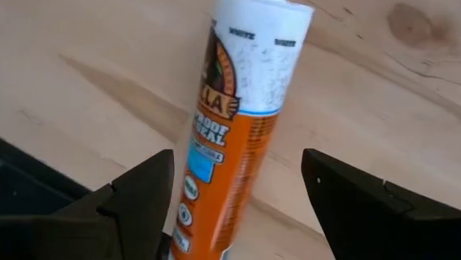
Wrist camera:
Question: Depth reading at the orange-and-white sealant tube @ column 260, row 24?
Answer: approx. 11.6 centimetres

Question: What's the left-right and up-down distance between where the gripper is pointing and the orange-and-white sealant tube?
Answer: right by 0.9 centimetres; up by 5.2 centimetres

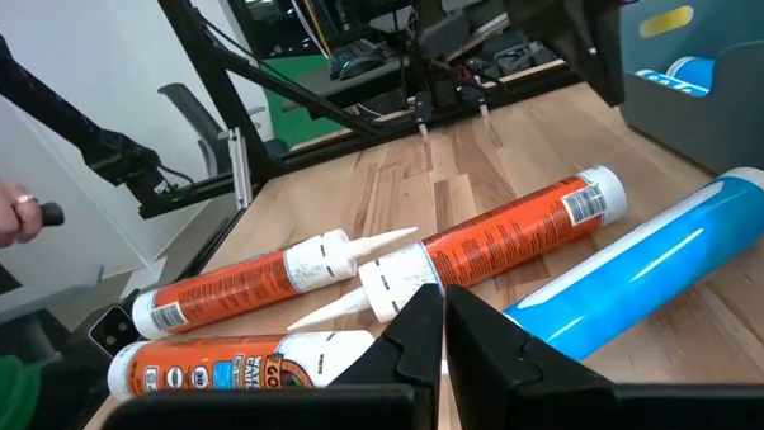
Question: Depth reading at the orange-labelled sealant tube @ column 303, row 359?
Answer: approx. 26.7 centimetres

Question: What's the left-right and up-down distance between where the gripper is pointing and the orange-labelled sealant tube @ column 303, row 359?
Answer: left by 7.8 centimetres; down by 11.7 centimetres

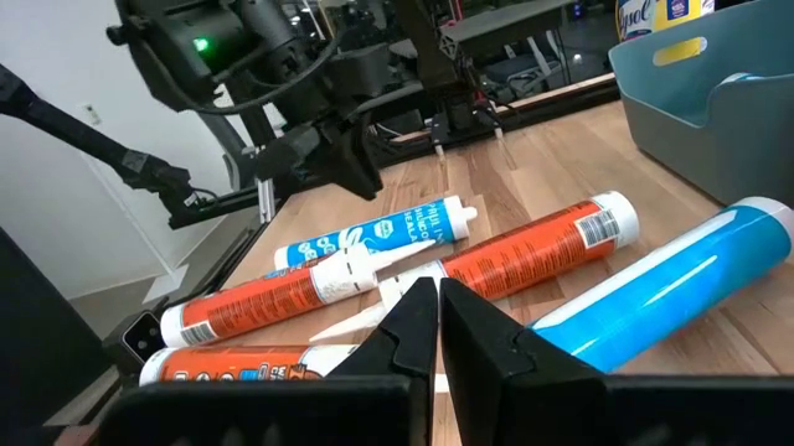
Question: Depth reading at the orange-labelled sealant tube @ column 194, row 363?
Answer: approx. 33.7 centimetres

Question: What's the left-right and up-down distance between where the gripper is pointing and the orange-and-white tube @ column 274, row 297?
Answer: left by 14.1 centimetres; down by 15.8 centimetres

